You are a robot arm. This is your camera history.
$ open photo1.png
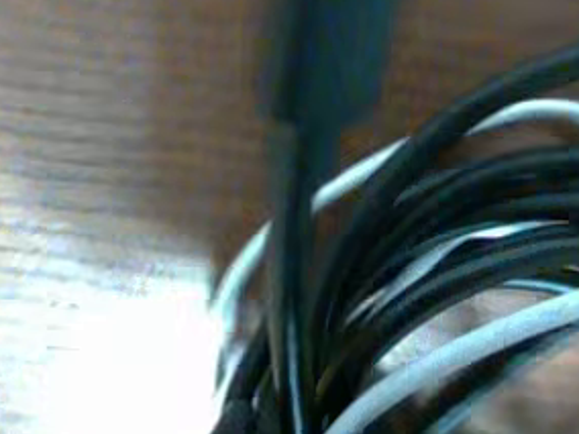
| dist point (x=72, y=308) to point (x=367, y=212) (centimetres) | 5.6 |
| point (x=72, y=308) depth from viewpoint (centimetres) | 11.8 |
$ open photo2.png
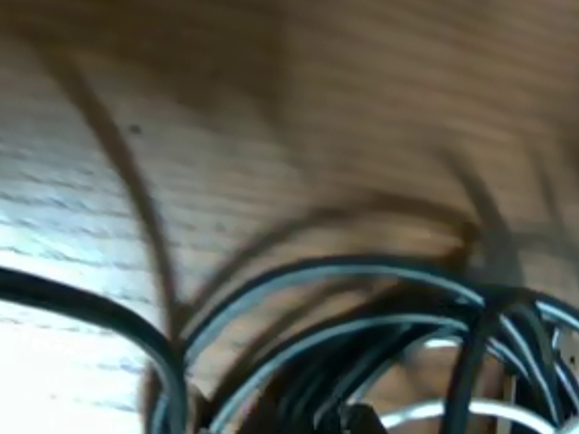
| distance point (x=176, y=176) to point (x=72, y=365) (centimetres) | 4.7 |
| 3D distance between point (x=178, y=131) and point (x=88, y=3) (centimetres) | 2.9 |
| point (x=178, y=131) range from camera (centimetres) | 13.2 |
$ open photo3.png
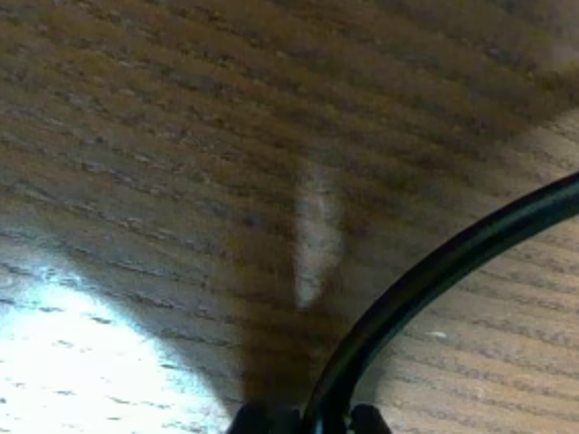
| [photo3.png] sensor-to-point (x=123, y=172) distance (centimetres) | 7.2 |
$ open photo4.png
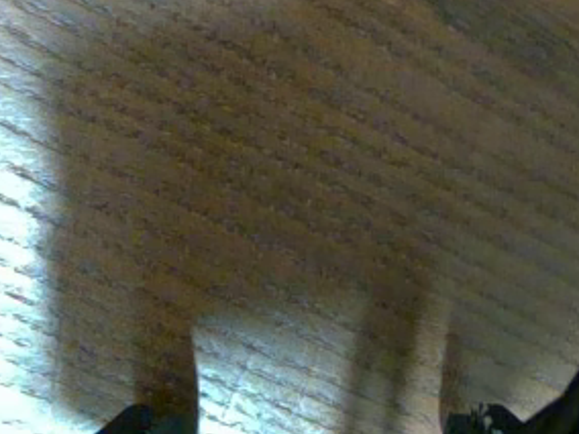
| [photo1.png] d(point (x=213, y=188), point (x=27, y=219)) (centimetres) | 3.2 |
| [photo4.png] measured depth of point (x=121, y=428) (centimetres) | 8.4 |
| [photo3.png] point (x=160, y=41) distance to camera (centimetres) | 6.5 |
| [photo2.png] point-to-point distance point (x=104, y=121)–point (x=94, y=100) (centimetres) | 0.4 |
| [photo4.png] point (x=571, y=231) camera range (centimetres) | 9.3 |
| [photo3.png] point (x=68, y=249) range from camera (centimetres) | 7.6 |
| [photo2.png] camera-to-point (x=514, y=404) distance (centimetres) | 16.9 |
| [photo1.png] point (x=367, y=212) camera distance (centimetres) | 10.1 |
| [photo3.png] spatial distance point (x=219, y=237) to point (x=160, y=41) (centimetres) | 2.4 |
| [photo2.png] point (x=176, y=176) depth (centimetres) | 13.6 |
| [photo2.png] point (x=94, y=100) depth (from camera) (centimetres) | 12.5 |
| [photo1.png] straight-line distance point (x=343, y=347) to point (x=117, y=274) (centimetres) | 4.2 |
